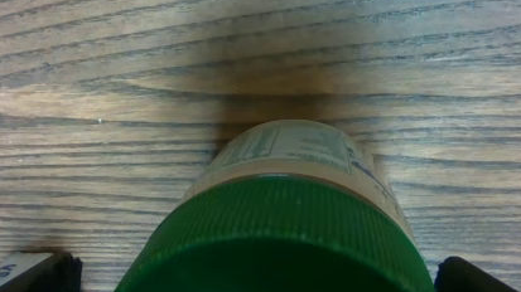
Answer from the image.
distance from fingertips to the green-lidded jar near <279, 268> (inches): 1.3
